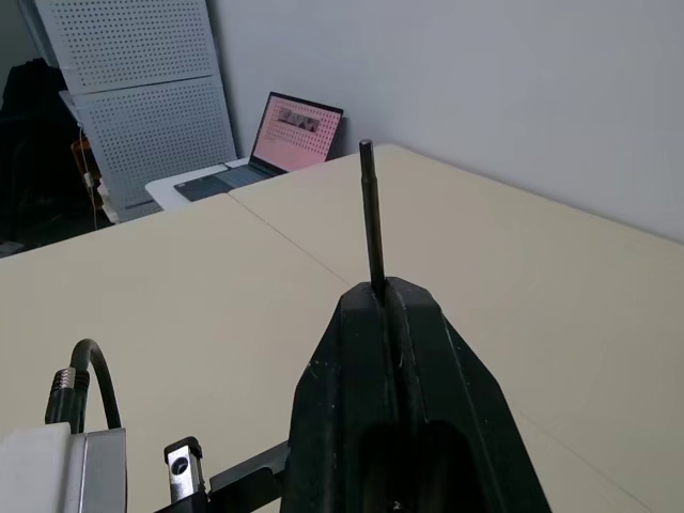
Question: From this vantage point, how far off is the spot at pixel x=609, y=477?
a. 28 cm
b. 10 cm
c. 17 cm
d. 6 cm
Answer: a. 28 cm

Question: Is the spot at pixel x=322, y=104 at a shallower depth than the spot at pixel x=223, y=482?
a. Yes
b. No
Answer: b. No

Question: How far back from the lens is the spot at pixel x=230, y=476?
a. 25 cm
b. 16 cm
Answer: b. 16 cm

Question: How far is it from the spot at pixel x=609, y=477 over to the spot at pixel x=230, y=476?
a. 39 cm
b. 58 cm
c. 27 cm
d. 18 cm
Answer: c. 27 cm

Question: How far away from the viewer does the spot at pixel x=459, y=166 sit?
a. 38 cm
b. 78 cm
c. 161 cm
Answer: b. 78 cm

